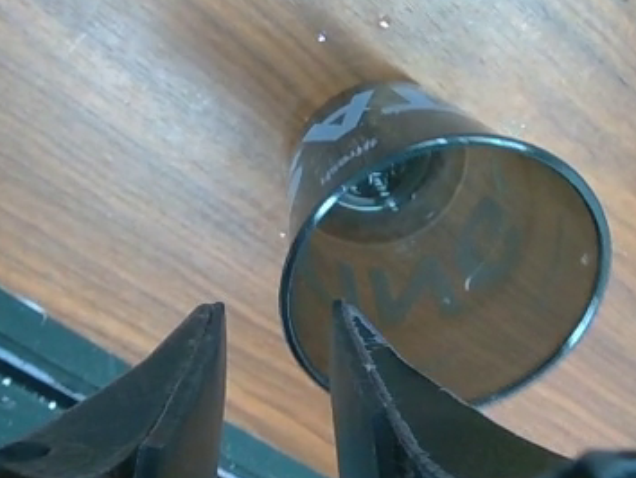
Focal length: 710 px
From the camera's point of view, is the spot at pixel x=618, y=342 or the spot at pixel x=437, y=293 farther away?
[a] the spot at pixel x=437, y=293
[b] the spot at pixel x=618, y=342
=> b
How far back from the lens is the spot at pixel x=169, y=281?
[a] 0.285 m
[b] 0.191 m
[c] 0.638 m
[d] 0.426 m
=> a
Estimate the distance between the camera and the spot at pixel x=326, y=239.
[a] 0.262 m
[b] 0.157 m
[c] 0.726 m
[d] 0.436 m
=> a
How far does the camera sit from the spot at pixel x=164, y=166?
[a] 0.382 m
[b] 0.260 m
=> b
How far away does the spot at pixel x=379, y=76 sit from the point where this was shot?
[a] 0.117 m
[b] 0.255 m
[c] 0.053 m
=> b
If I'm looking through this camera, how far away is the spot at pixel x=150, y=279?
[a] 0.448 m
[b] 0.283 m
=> b
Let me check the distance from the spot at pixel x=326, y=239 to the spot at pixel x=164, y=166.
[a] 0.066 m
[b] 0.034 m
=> a
